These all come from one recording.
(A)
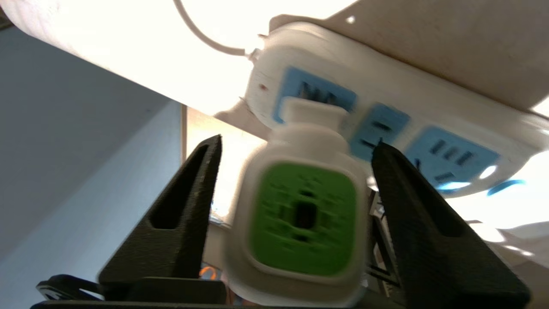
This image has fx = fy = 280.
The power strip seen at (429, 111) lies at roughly 130 mm from the camera.
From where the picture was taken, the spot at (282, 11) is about 140 mm away.
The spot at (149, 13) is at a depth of 164 mm.
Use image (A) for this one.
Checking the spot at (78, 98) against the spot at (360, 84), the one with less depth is the spot at (360, 84).
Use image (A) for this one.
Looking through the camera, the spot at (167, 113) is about 1177 mm away.
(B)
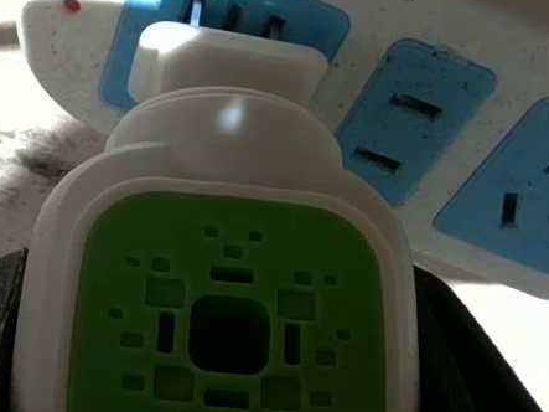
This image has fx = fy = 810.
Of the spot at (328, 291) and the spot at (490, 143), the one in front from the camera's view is the spot at (328, 291).
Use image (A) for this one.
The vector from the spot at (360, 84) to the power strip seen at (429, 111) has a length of 34 mm.
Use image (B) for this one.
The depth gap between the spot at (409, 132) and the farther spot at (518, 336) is 53 mm.
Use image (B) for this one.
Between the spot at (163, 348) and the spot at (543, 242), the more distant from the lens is the spot at (543, 242).
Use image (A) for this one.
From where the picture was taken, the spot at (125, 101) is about 1087 mm away.
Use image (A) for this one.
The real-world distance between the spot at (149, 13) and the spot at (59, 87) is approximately 1137 mm.
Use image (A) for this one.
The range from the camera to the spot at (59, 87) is 1023 mm.
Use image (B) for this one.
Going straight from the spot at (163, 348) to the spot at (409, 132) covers 93 mm.
